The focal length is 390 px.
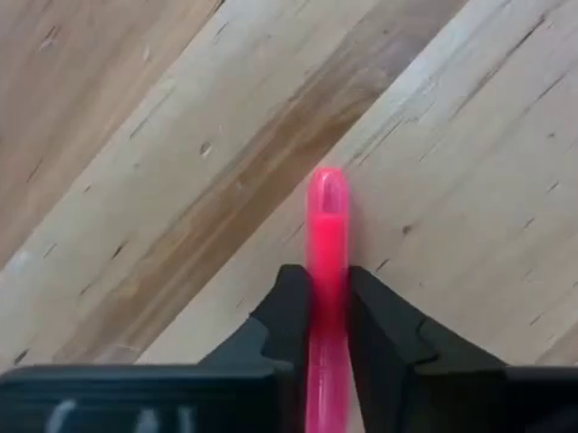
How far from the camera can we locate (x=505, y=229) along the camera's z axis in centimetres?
10.4

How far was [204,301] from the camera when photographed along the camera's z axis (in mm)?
116

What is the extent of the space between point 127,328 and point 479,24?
0.425ft

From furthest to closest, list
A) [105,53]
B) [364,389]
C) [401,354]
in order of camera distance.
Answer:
[105,53]
[364,389]
[401,354]

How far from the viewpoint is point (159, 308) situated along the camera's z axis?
0.384 feet

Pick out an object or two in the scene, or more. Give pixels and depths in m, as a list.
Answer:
- pink marker [326, 242]: 0.101 m

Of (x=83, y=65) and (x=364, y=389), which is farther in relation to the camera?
(x=83, y=65)

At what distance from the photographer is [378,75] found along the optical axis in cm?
10.1

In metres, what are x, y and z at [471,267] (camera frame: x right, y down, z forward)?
(0.051, 0.014, 0.107)

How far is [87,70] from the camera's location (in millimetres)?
106

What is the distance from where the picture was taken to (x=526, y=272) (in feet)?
0.35

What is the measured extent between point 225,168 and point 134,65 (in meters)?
0.04

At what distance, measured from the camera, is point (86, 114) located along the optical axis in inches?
4.27

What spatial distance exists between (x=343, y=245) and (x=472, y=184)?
3.8 centimetres

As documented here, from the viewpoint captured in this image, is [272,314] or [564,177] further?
[564,177]

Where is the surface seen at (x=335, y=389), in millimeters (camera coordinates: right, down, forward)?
(13, 47, 104)

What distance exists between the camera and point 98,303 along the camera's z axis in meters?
0.12
